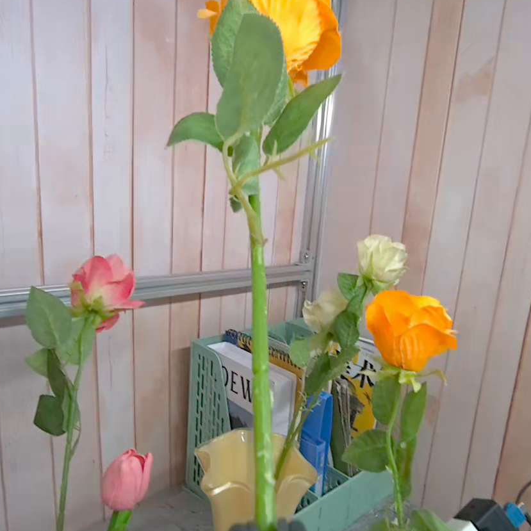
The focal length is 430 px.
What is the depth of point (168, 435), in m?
0.813
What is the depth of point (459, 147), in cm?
75.2
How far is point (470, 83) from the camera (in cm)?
73.1
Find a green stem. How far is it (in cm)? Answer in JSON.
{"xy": [69, 423], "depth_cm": 41.1}
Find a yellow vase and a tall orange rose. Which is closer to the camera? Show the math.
Yellow vase: pixel (227, 455), depth ~ 54.8 cm
Tall orange rose: pixel (407, 322), depth ~ 32.4 cm
Depths: 32.4 < 54.8
Closer: tall orange rose
